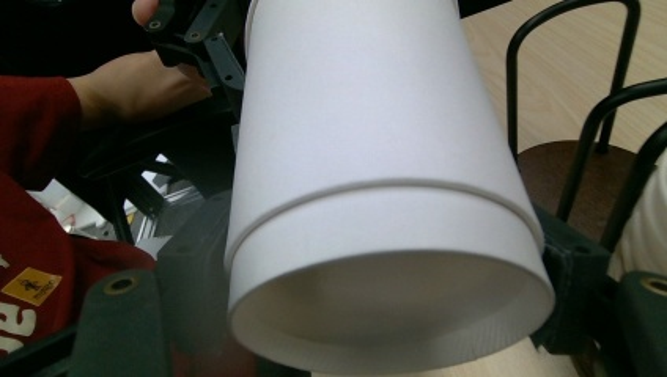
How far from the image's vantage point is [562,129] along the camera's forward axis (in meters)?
0.299

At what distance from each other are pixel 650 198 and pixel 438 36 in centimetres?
10.8

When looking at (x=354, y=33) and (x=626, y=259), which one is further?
(x=626, y=259)

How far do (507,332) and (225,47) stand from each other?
0.452ft

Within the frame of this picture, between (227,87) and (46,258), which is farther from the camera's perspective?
(46,258)

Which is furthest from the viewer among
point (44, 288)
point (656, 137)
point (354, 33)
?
point (44, 288)

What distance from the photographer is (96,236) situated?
148.3 cm

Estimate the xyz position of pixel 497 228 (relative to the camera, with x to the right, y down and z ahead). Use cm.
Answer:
(2.6, 0.6, 5.4)

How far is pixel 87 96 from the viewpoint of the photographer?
40.4 cm

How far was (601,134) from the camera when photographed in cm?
24.8

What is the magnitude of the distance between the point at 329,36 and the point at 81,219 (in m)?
1.957

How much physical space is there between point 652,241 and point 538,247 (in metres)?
0.094

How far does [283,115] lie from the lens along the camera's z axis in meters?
0.064

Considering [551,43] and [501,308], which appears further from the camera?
[551,43]

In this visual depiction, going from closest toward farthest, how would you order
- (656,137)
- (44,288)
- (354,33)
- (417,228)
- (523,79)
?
(417,228) < (354,33) < (656,137) < (44,288) < (523,79)

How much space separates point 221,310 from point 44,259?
347mm

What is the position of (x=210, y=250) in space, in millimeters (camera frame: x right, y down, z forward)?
(-24, 12, 66)

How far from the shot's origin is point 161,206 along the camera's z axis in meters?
1.519

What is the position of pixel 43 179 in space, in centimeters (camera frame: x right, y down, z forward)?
(-34.7, -1.0, 40.6)

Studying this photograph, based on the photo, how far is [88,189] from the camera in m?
1.206

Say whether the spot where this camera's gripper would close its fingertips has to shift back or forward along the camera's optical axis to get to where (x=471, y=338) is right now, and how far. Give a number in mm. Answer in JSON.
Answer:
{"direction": "back", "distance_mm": 32}

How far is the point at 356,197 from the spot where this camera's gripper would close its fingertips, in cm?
6.2

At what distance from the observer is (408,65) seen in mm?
66

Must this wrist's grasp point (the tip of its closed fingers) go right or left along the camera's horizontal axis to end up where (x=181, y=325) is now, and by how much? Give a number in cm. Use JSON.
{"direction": "left", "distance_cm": 3.8}

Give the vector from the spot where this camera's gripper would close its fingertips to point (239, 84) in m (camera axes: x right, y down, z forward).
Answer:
(-0.044, -0.046, 0.018)

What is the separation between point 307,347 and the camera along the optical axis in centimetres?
8.2

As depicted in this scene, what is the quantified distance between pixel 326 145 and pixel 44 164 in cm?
47.3
